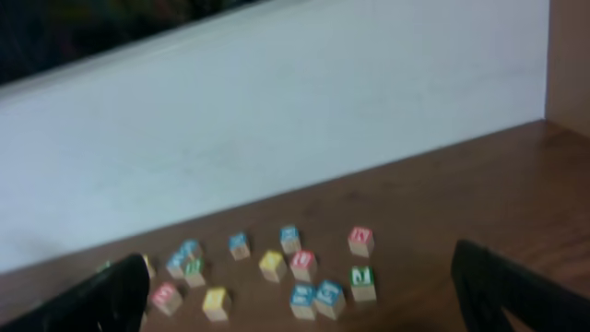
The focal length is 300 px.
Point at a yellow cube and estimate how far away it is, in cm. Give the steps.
Location: (273, 266)
Opposite edges: (264, 277), (282, 255)
Size in the image = √((282 - 264)² + (277 - 255)²) = 28 px
Real size ≈ 4.5 cm
Distance from the camera = focal length · real size / size in the image = 300 · 4.5 / 28 = 48.2 cm
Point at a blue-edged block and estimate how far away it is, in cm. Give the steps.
Location: (304, 291)
Opposite edges: (291, 295), (314, 295)
Size in the image = 314 - 291 = 23 px
Real size ≈ 3.2 cm
Distance from the camera = focal length · real size / size in the image = 300 · 3.2 / 23 = 41.7 cm
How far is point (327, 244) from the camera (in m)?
0.514
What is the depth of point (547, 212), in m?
0.448
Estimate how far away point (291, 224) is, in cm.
58.5
